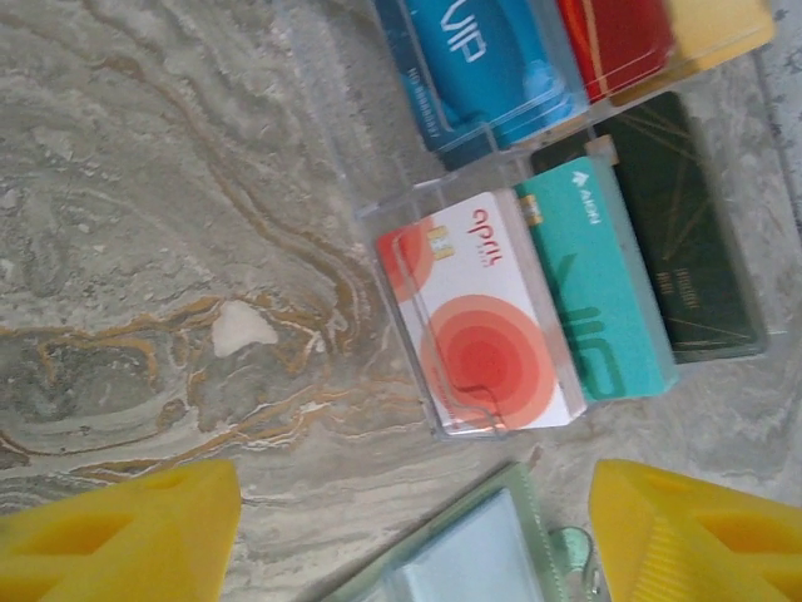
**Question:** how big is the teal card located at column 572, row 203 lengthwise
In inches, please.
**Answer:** 3.2 inches

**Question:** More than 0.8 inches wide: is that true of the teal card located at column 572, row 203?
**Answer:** yes

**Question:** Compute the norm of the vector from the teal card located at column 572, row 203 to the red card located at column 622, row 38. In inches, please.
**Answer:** 2.2 inches

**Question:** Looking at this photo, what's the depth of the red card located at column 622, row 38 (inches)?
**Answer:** 6.2 inches

